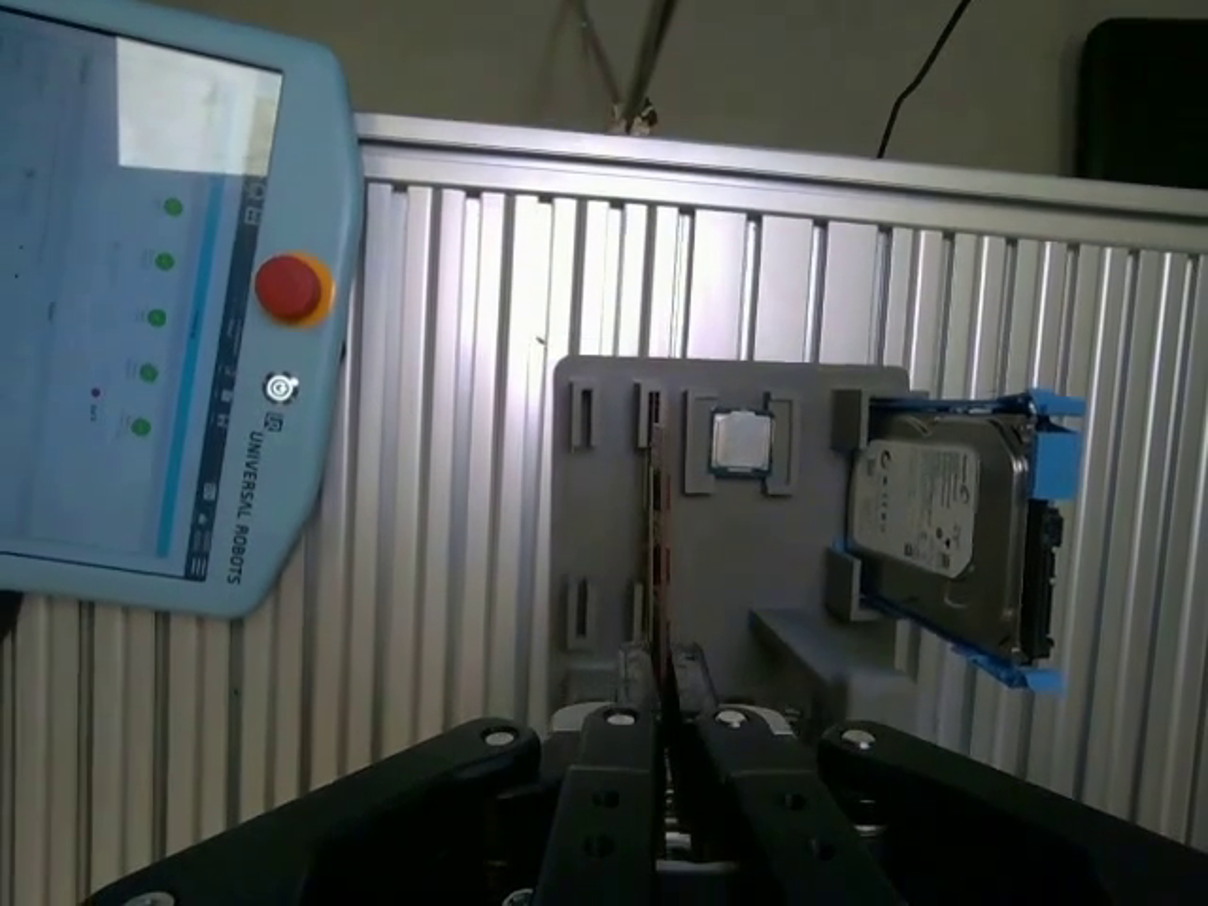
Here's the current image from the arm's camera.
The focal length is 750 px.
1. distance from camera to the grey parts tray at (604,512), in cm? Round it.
Approx. 42 cm.
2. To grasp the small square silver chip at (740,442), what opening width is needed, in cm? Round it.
Approx. 3 cm.
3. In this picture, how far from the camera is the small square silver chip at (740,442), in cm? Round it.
Approx. 41 cm.
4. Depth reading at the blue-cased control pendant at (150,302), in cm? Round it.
Approx. 37 cm.
